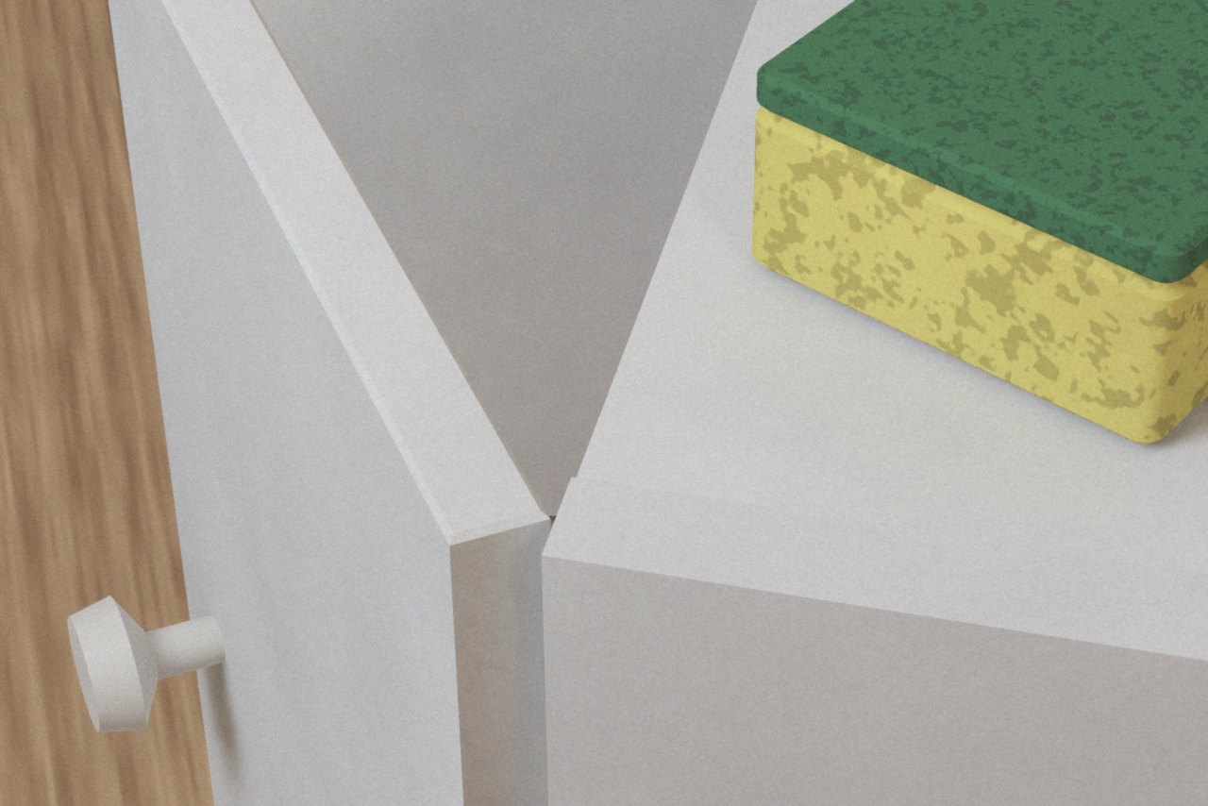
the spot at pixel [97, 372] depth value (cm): 93.4
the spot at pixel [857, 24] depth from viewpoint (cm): 41.9
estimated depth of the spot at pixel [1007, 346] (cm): 40.4
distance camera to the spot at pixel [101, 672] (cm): 58.8
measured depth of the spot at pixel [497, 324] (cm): 82.8
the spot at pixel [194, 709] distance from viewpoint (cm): 81.9
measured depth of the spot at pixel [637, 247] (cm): 81.7
